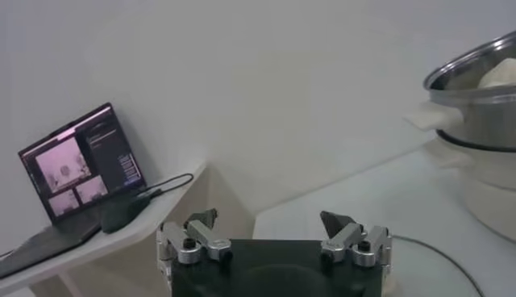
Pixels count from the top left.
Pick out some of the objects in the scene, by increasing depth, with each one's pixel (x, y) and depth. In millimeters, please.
1. white steamer pot: [495, 169], 310 mm
2. black computer mouse: [116, 214], 497 mm
3. black laptop: [89, 161], 757 mm

